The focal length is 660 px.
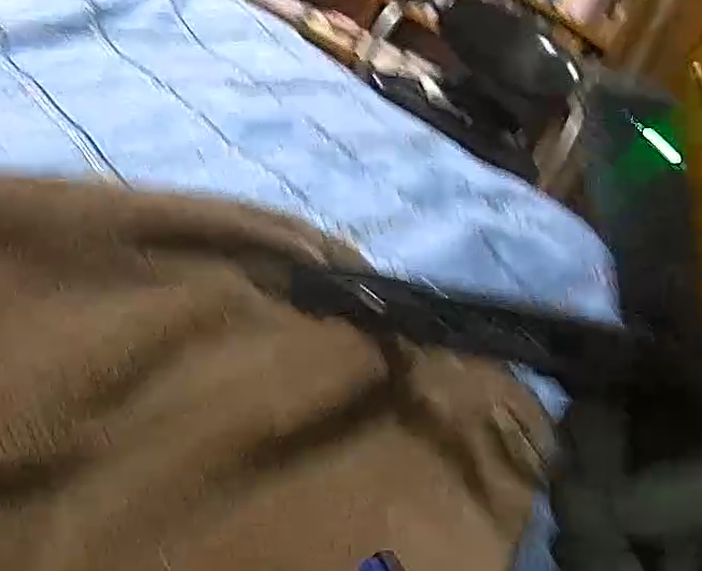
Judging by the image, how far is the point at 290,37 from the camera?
35.30 inches

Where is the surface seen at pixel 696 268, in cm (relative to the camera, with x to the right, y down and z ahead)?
(10.9, -0.9, 18.8)

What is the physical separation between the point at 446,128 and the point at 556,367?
1.496 meters

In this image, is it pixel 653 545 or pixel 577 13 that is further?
pixel 577 13

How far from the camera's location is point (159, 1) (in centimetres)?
75.6

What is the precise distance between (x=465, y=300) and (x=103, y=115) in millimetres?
396

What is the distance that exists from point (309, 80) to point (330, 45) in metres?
1.746

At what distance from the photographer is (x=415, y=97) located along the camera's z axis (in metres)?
1.668

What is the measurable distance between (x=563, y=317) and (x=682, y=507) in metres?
0.073

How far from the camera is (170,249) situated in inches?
8.66

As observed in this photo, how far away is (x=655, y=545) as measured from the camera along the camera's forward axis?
0.622 ft

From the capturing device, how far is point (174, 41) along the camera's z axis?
0.701 metres

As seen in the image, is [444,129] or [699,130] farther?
[444,129]

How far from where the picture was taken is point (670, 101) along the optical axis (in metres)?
0.189

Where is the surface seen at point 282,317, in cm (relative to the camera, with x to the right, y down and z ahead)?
(-2.3, 1.1, 22.6)

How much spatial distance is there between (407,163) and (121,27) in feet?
1.116

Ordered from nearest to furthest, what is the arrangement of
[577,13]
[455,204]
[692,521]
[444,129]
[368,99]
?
1. [692,521]
2. [455,204]
3. [368,99]
4. [444,129]
5. [577,13]

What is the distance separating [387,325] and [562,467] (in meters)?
0.076

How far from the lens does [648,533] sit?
188mm

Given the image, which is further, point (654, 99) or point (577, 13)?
point (577, 13)

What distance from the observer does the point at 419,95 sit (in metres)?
1.680

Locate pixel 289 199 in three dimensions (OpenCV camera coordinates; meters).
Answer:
(-0.045, -0.064, 0.494)

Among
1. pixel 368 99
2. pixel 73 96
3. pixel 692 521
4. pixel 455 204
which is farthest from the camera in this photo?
pixel 368 99
